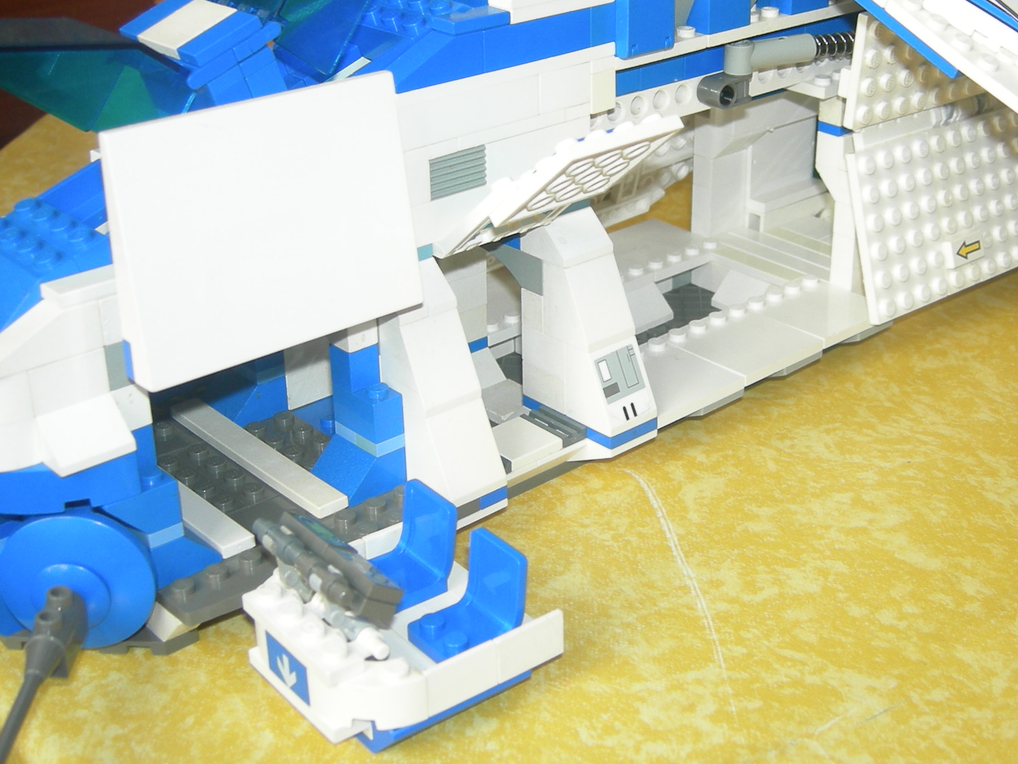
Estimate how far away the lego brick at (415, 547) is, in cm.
32.8
